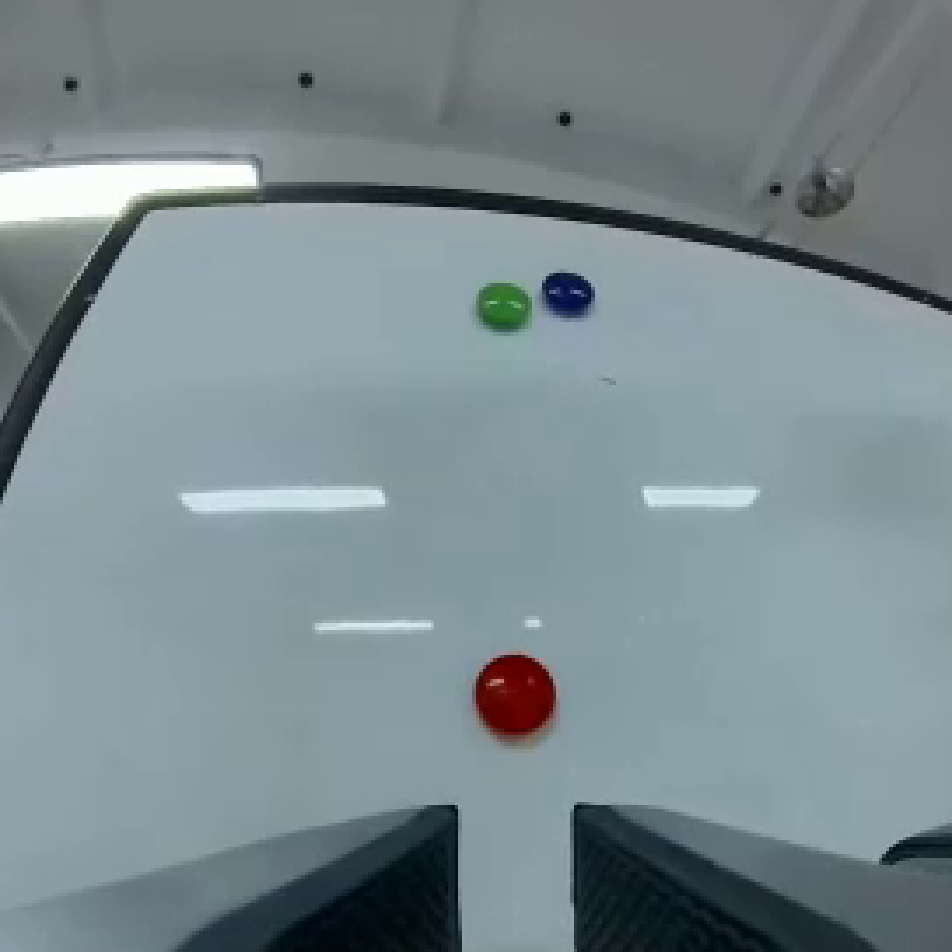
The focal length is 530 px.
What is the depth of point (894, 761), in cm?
21.6
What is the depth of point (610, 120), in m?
1.966
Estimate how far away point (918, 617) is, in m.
0.252
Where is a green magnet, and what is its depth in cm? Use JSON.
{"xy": [505, 302], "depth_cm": 26.7}
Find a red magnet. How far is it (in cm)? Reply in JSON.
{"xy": [519, 691], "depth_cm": 19.2}
